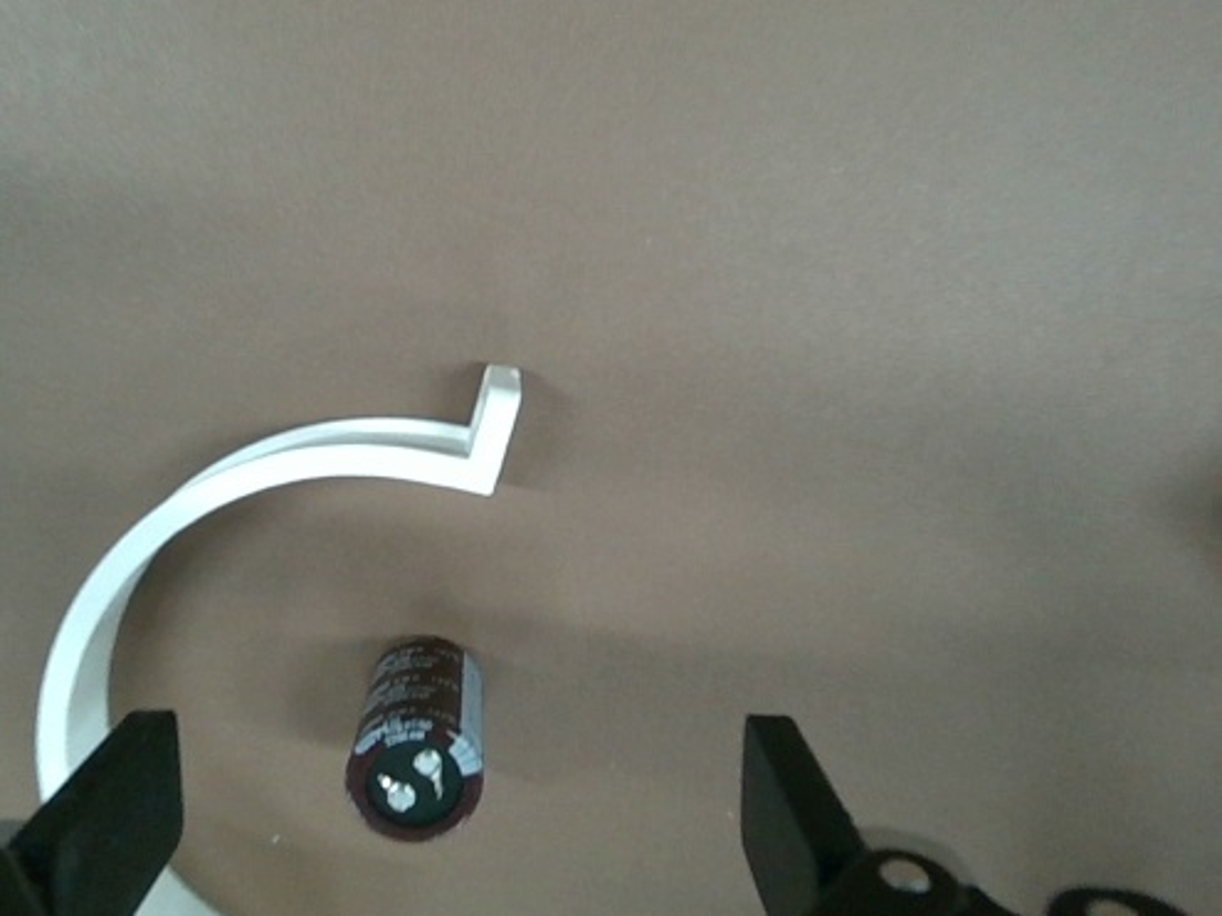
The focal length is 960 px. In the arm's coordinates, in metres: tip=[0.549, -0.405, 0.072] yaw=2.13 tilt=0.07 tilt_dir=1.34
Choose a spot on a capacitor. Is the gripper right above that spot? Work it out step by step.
Capacitor: at (418, 739)
Going straight down, the gripper lands at: (465, 610)
Gap right in the picture ≈ -0.010 m
Gap up in the picture ≈ -0.012 m
Picture right, in the arm's axes = (cos(yaw), sin(yaw)) = (cos(2.13), sin(2.13)) = (-0.531, 0.848)
Picture up, in the arm's axes = (-sin(yaw), cos(yaw)) = (-0.848, -0.531)
Move = gap right × picture right + gap up × picture up = -0.010 × (-0.531, 0.848) + (-0.012) × (-0.848, -0.531) = (0.015, -0.002) m
Goal = tip + move = (0.549, -0.405) + (0.015, -0.002) = (0.564, -0.407) m
Length of the move = √(0.015² + (-0.002)²) = 0.015 m
Lined up (within 0.02 m)? 0.015 < 0.02, so yes
